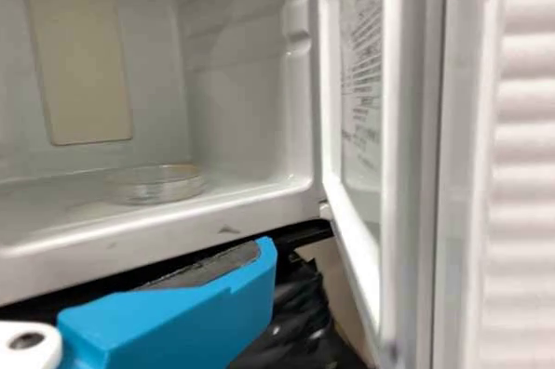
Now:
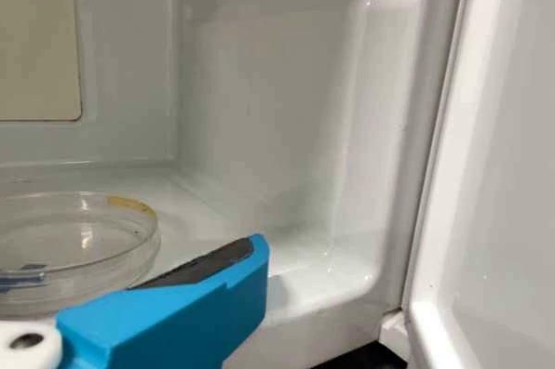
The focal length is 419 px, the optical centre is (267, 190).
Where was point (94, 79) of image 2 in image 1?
[138, 113]
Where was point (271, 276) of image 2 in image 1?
[262, 189]
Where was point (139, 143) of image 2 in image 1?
[168, 150]
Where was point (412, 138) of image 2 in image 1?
[315, 112]
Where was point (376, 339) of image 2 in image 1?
[318, 215]
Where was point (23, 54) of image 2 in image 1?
[97, 102]
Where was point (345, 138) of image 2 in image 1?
[288, 118]
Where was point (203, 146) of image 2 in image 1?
[211, 144]
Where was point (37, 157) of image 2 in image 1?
[109, 165]
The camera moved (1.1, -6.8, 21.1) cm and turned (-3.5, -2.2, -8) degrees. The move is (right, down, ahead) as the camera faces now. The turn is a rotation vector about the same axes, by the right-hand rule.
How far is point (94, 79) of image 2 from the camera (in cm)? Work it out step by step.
In image 1: (138, 113)
Lens distortion: small
With the camera's turn undone = (138, 113) rotated by (3.5, 2.2, 8) degrees = (167, 71)
Shift in x = 167 - 94 = 73 px
Pixels from centre = 167 - 267 = -100 px
Depth = (focal length × move right - pixels from centre × move ahead) / shift = (419 × 1.1 - (-100) × 21.1) / 73 = (460.9 - (-2110)) / 73 = 2570.9 / 73 = 35.2 cm
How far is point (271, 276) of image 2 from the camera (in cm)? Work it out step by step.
In image 1: (262, 189)
Lens distortion: small
With the camera's turn undone = (262, 189) rotated by (3.5, 2.2, 8) degrees = (280, 164)
Shift in y = 164 - 276 = -112 px
Pixels from centre = 164 - 190 = -26 px
Depth = (focal length × move down - pixels from centre × move ahead) / shift = (419 × (-6.8) - (-26) × 21.1) / (-112) = (-2849.2 - (-548.6)) / (-112) = -2300.6 / (-112) = 20.5 cm
